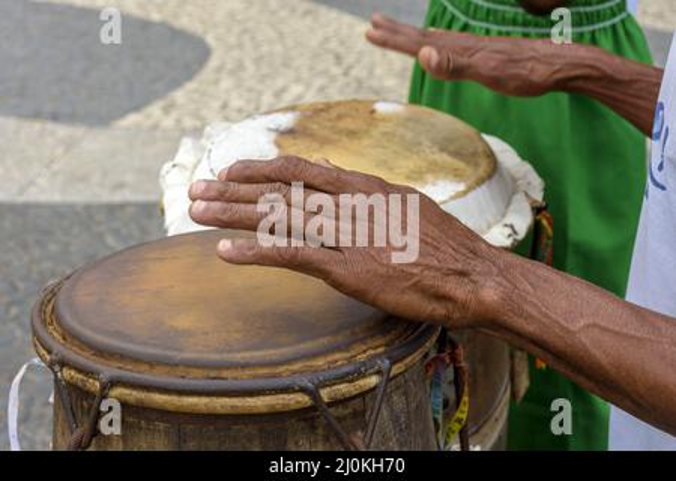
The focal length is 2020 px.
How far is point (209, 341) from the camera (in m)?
1.448
